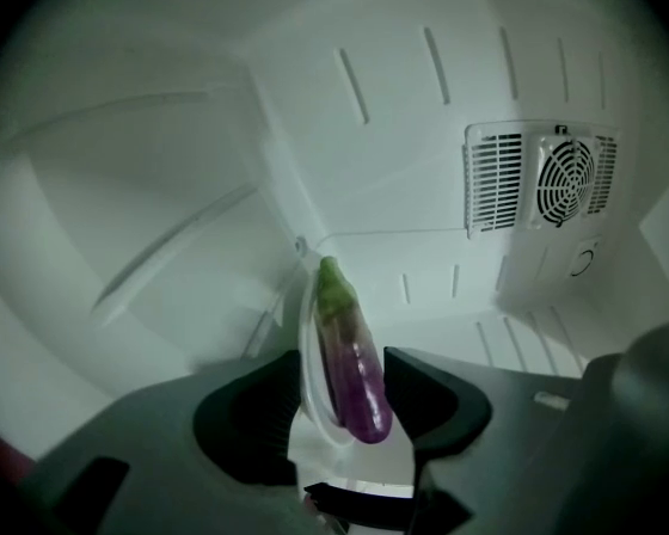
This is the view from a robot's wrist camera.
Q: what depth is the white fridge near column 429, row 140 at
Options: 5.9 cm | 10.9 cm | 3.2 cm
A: 10.9 cm
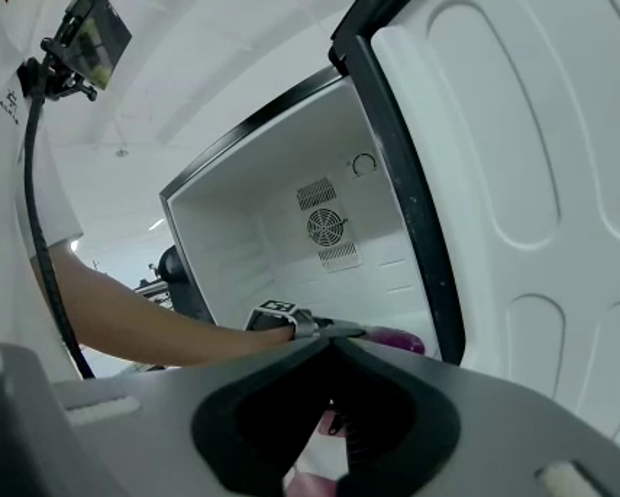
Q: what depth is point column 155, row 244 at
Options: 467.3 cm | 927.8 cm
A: 467.3 cm
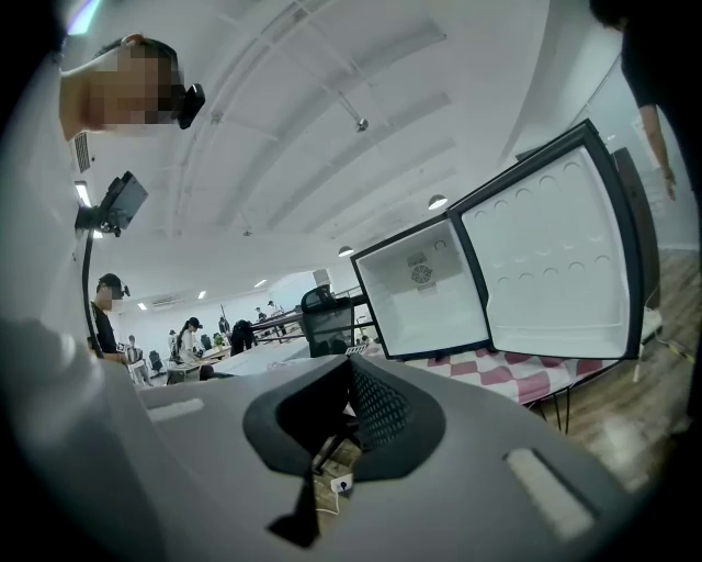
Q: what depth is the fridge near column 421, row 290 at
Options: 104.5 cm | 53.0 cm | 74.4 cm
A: 74.4 cm
